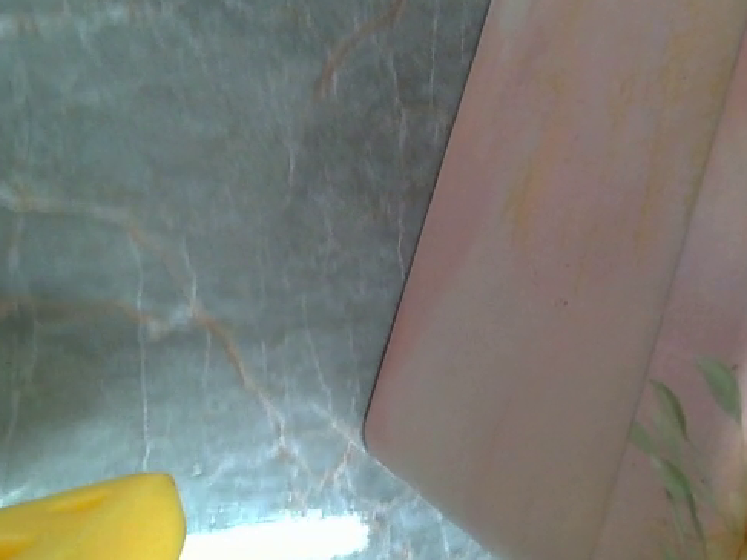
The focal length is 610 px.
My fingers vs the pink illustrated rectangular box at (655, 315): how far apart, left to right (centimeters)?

2.7 centimeters right, roughly.

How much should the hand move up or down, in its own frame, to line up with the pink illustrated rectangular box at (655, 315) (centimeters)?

The gripper should go 3.0 centimeters up.

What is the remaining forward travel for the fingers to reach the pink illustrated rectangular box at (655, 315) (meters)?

Approx. 0.007 meters.

